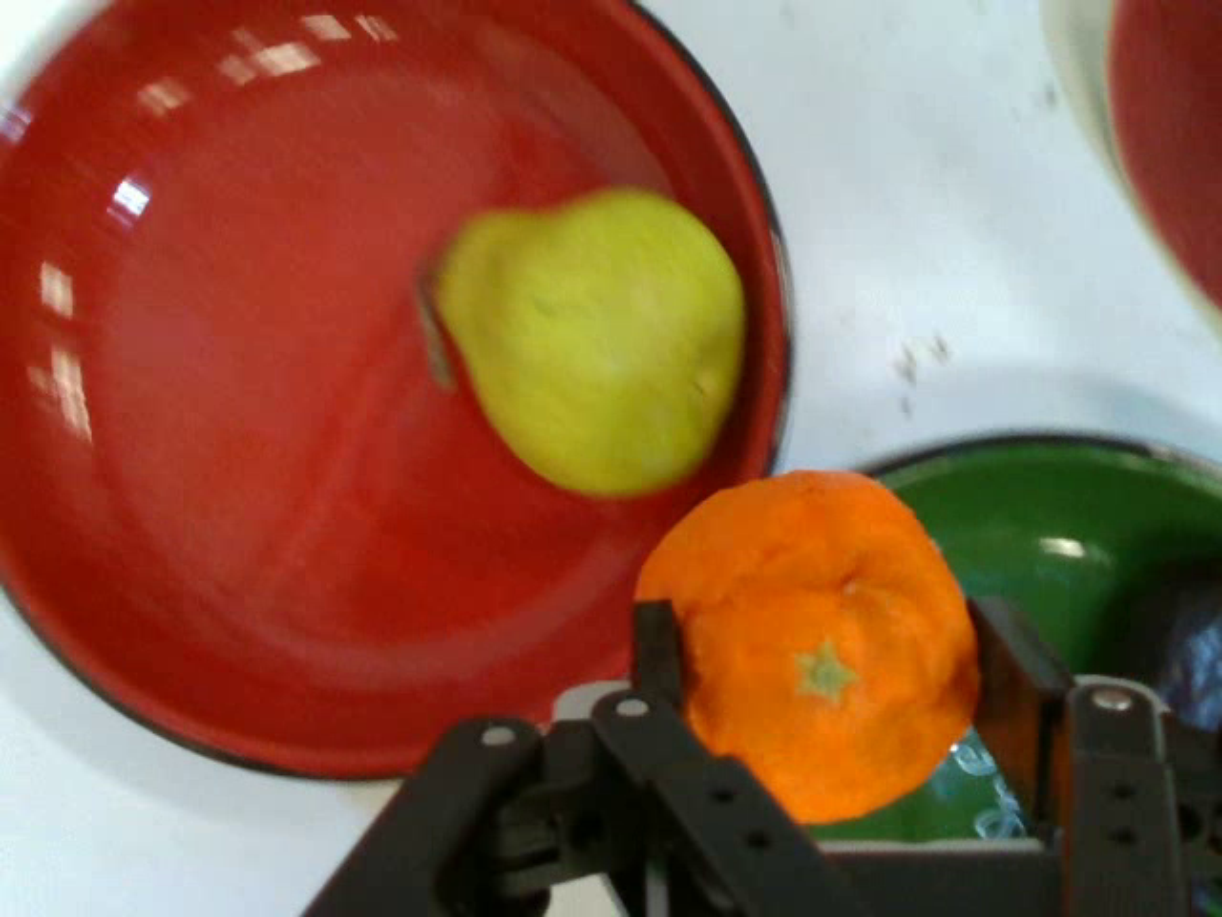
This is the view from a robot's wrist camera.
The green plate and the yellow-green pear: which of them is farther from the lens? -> The green plate
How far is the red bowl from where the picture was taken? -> Approx. 35.7 centimetres
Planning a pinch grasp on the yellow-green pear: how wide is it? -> Approx. 7.5 centimetres
